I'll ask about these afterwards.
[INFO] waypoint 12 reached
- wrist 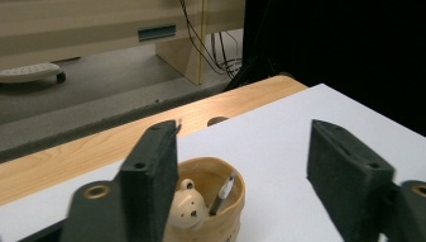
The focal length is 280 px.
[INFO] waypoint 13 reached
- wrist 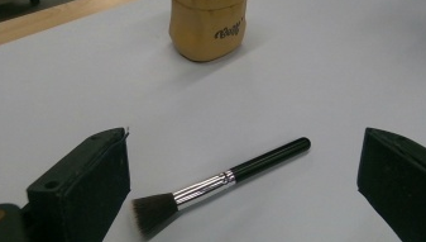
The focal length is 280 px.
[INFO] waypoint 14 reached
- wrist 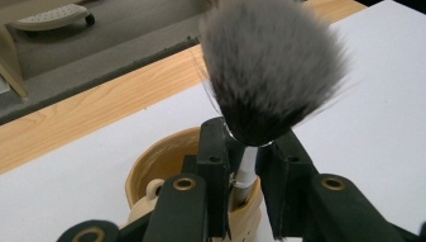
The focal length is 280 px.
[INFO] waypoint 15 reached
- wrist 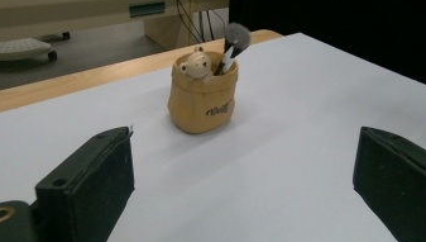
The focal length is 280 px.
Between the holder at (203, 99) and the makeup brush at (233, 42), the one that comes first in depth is the makeup brush.
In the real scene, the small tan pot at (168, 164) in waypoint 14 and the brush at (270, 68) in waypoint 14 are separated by 127 millimeters, point to point.
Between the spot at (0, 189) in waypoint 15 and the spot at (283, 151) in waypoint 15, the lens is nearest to the spot at (0, 189) in waypoint 15.
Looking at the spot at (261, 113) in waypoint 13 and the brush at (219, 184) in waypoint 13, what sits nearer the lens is the brush at (219, 184) in waypoint 13.
